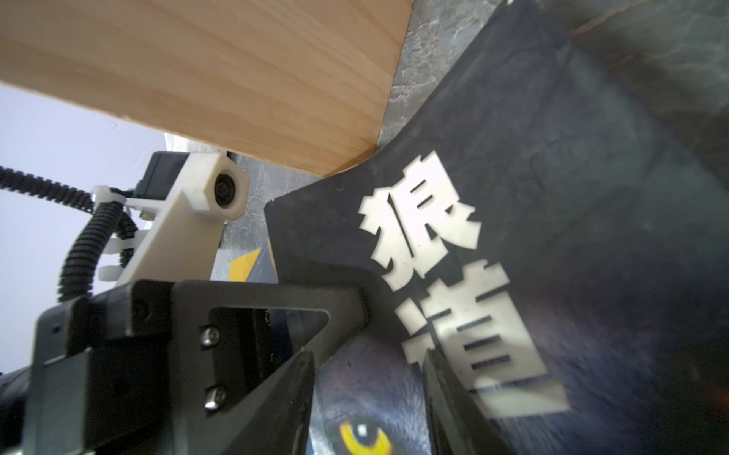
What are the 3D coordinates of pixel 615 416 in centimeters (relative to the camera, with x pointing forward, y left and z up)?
(7.2, -7.0, -5.3)

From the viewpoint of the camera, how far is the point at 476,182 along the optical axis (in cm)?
10.3

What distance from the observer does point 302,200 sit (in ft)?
0.494

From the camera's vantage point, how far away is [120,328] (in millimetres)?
86

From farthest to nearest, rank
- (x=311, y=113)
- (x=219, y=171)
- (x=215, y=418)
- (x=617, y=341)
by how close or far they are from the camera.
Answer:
(x=219, y=171) → (x=311, y=113) → (x=215, y=418) → (x=617, y=341)

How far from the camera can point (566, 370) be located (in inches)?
3.20

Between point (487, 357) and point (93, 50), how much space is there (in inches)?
6.29

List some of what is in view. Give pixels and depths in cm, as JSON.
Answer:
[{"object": "wolf book", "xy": [553, 220], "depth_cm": 8.7}]

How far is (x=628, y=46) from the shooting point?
0.080 meters

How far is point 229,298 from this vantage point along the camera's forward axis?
0.109m

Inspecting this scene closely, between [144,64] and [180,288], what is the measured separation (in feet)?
0.251

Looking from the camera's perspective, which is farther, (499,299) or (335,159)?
(335,159)

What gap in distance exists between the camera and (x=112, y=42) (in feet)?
0.256

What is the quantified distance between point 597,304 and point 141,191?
204mm

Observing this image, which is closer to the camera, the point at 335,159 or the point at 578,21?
the point at 578,21

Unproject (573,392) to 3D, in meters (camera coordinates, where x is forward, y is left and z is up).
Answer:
(0.080, -0.064, -0.051)

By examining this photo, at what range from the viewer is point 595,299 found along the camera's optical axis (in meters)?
0.078

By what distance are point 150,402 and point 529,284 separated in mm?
140
